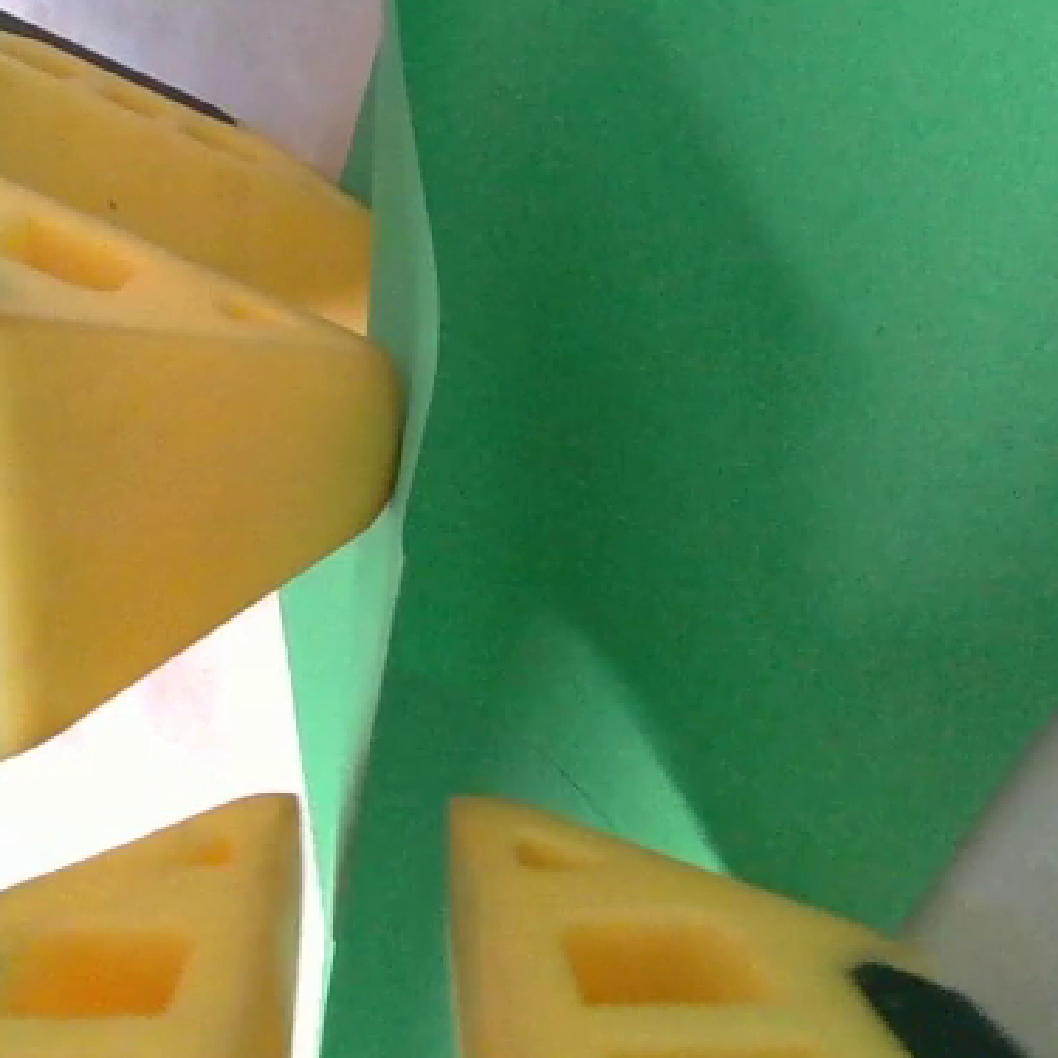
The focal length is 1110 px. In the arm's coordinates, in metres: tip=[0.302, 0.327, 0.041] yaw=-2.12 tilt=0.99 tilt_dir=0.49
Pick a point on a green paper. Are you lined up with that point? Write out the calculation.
Green paper: at (836, 69)
Going straight down, the gripper lands at: (593, 786)
Gap right in the picture ≈ 0.026 m
Gap up in the picture ≈ 0.064 m
Picture right, in the arm's axes = (cos(yaw), sin(yaw)) = (cos(-2.12), sin(-2.12)) = (-0.522, -0.853)
Picture up, in the arm's axes = (-sin(yaw), cos(yaw)) = (0.853, -0.522)
Move = gap right × picture right + gap up × picture up = 0.026 × (-0.522, -0.853) + 0.064 × (0.853, -0.522) = (0.041, -0.056) m
New position = tip + move = (0.302, 0.327) + (0.041, -0.056) = (0.343, 0.271) m
Length of the move = √(0.041² + (-0.056)²) = 0.069 m
Lined up (within 0.02 m)? 0.069 ≥ 0.02, so no
